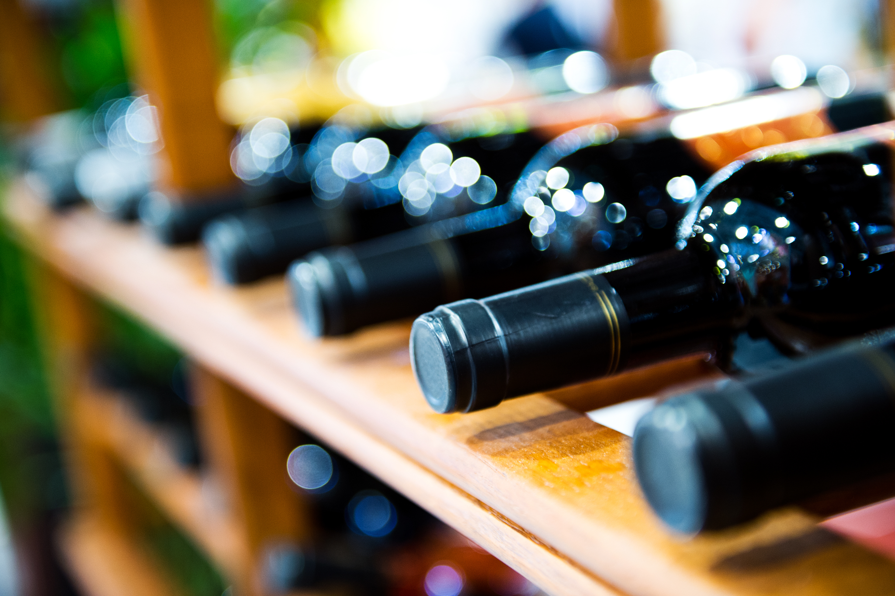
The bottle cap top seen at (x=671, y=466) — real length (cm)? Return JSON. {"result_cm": 3.1}
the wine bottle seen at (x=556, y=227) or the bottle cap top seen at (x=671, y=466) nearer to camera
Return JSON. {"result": "bottle cap top"}
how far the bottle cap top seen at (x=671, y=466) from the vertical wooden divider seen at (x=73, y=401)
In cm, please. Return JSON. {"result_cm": 64.0}
